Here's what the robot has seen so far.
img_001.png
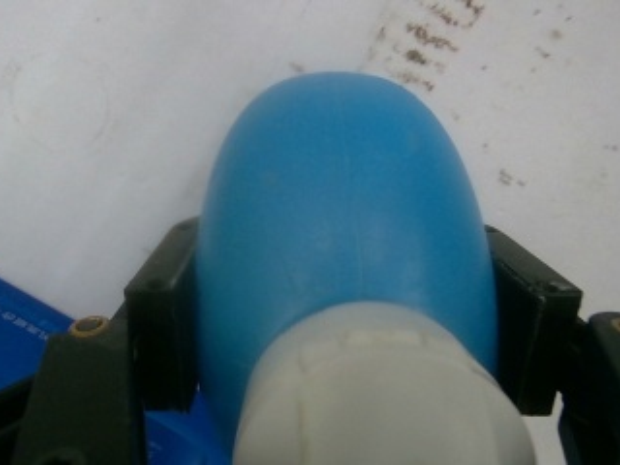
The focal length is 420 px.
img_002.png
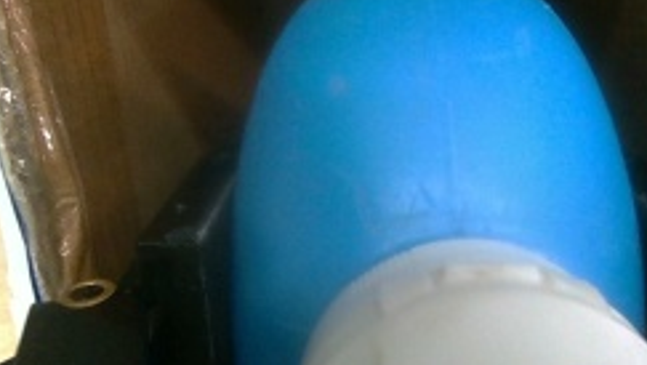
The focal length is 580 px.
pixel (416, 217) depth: 0.070 m
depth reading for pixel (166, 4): 0.119 m
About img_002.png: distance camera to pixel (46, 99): 0.075 m
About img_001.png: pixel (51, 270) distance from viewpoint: 0.224 m
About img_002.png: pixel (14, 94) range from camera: 0.071 m
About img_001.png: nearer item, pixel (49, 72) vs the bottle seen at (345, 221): the bottle seen at (345, 221)
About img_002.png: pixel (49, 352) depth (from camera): 0.064 m
